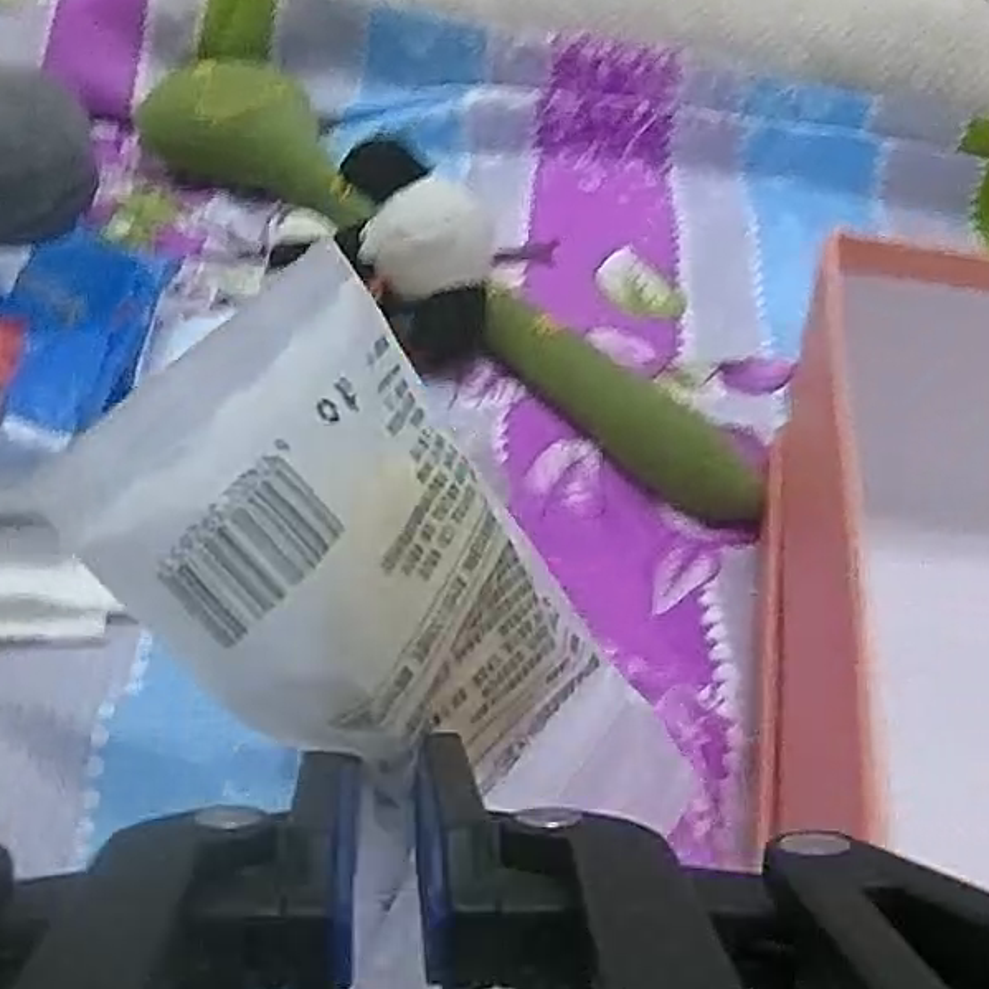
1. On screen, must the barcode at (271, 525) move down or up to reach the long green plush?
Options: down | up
up
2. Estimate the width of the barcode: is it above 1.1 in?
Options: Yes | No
No
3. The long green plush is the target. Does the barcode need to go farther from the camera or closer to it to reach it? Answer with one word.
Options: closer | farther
farther
